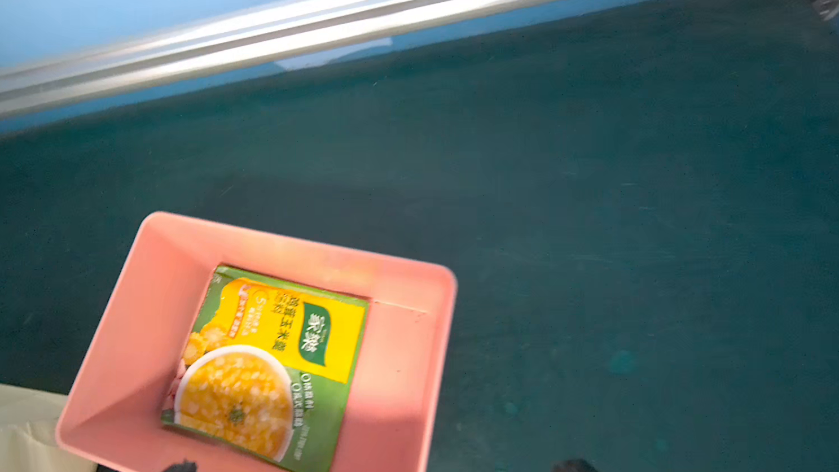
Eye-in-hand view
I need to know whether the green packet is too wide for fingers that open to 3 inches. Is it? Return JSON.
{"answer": true}
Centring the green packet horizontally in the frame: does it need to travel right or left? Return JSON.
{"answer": "right"}
